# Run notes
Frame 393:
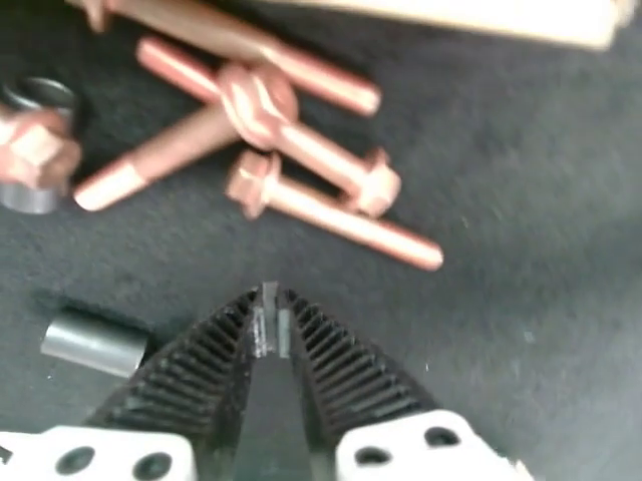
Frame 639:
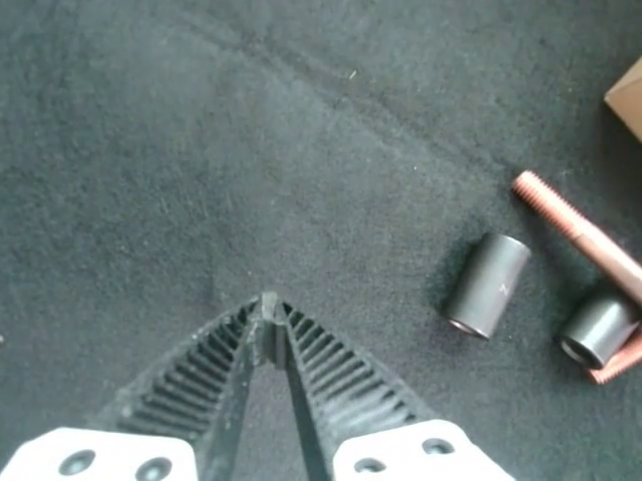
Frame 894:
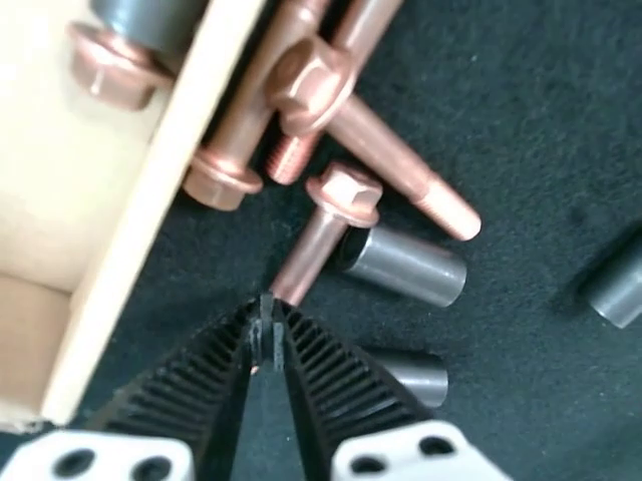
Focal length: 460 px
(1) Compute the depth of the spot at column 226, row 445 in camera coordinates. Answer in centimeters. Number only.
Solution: 9.4
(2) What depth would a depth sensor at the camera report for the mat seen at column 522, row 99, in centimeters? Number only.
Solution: 13.6
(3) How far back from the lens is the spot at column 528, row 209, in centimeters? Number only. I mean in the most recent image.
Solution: 15.7
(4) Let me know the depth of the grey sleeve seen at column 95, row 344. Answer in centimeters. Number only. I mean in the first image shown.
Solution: 17.5
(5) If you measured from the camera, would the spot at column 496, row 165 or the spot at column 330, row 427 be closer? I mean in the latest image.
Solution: spot at column 330, row 427
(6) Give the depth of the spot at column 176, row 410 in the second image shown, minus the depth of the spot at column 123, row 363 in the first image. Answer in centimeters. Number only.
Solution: -9.2
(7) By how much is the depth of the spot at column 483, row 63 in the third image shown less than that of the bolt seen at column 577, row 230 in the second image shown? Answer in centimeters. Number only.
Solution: 2.1
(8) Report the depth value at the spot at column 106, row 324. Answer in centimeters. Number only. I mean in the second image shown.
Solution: 14.1
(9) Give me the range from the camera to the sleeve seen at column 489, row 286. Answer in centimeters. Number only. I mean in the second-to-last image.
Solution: 14.3
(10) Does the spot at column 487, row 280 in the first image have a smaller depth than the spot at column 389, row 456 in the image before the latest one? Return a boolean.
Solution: false
